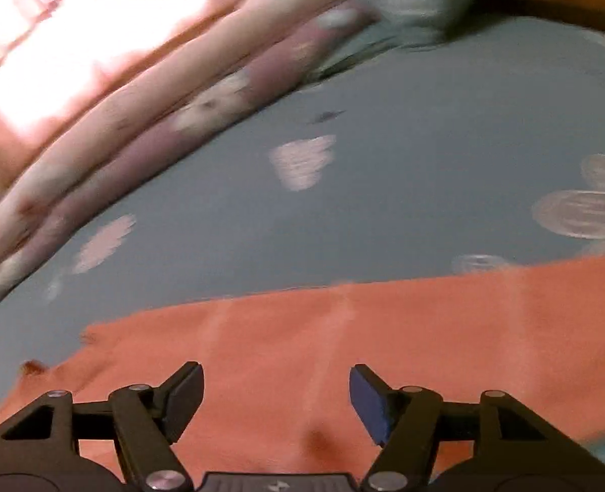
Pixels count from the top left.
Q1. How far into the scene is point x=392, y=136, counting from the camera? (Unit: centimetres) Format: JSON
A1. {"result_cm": 38.6}

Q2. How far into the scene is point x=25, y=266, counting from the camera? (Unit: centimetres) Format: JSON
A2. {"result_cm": 78.2}

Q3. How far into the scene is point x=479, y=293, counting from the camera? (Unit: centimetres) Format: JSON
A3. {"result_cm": 20.0}

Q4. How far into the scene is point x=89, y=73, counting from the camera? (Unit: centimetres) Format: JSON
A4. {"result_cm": 176.2}

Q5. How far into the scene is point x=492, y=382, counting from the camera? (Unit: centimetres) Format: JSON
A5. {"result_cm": 15.7}

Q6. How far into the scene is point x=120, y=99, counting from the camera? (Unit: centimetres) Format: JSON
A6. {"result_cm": 68.5}

